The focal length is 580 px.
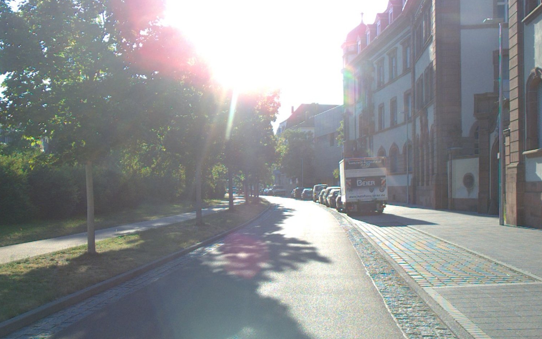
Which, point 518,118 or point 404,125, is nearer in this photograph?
point 518,118

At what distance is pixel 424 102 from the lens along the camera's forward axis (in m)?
42.2

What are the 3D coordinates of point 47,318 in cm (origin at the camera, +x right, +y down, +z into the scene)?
(-277, 177, 709)

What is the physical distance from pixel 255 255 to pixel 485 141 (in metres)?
21.4

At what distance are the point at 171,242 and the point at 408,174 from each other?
34.4 meters

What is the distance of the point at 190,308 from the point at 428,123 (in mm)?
35709

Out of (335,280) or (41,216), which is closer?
(335,280)

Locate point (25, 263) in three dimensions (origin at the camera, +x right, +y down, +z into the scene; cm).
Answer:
(-492, 180, 1145)

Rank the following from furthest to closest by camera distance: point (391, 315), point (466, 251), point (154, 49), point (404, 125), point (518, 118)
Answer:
point (404, 125) > point (518, 118) > point (466, 251) > point (154, 49) > point (391, 315)

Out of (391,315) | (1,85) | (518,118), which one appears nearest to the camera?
(391,315)

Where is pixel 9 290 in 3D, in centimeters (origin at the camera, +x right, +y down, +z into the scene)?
(-389, 171, 847)

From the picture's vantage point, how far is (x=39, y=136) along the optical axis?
1105cm

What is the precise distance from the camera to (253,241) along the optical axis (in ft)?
57.6

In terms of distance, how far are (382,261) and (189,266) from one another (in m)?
4.09

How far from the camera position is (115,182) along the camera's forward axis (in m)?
31.2

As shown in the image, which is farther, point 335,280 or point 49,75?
point 49,75

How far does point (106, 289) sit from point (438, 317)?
199 inches

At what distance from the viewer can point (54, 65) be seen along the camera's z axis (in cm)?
1154

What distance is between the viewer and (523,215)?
20.5 m

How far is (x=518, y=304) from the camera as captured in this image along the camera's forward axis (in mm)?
7389

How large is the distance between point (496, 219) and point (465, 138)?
13.4 metres

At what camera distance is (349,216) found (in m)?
31.9

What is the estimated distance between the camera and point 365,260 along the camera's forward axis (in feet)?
41.2
